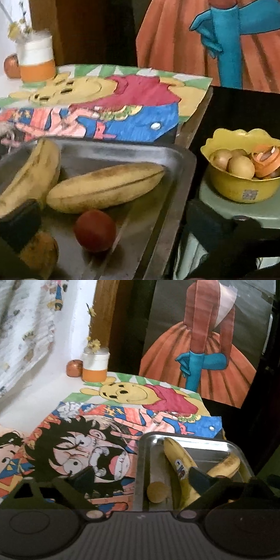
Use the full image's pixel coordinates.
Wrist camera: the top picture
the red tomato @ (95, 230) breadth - 0.031 meters
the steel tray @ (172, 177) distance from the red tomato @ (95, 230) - 0.097 meters
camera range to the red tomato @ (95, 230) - 0.183 meters
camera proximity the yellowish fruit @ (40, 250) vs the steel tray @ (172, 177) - the yellowish fruit
